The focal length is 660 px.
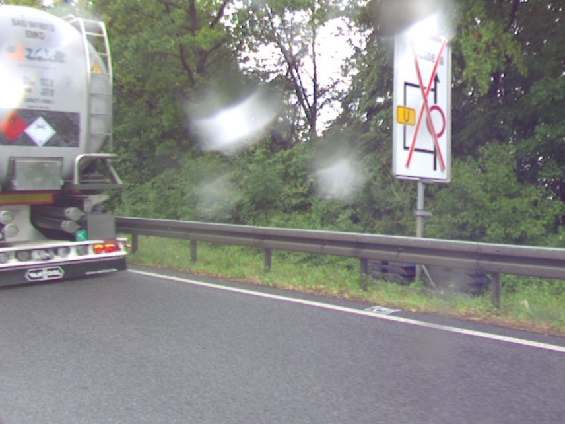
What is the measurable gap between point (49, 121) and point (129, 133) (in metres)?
0.97

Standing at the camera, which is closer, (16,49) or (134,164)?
(16,49)

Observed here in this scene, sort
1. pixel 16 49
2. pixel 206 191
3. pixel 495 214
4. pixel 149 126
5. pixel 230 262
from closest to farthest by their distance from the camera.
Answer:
pixel 16 49, pixel 495 214, pixel 149 126, pixel 230 262, pixel 206 191

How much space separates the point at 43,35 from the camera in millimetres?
8650

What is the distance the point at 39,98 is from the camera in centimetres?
868

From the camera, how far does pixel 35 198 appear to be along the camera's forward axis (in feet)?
31.3

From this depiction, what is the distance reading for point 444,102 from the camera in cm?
897

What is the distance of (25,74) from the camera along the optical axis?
857cm

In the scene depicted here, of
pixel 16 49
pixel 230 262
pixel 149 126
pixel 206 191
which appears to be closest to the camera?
pixel 16 49

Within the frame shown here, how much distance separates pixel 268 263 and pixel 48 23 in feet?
14.1

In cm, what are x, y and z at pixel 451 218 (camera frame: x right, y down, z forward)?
(246, 10, 937)

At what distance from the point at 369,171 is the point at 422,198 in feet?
6.89

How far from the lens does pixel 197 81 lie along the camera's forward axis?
19.2 meters

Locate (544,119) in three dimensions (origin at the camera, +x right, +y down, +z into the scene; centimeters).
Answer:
(410, -139, 978)

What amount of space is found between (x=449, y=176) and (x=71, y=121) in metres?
5.07

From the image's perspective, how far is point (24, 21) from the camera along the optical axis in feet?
28.1

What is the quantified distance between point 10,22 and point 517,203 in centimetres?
688

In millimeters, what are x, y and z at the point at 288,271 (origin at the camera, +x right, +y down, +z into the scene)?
(133, 908, 10711)

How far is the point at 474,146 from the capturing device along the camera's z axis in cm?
1115

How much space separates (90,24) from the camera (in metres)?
9.10

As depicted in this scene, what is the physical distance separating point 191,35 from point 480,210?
46.4ft

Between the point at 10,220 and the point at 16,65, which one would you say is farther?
the point at 10,220

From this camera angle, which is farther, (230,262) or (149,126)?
(230,262)
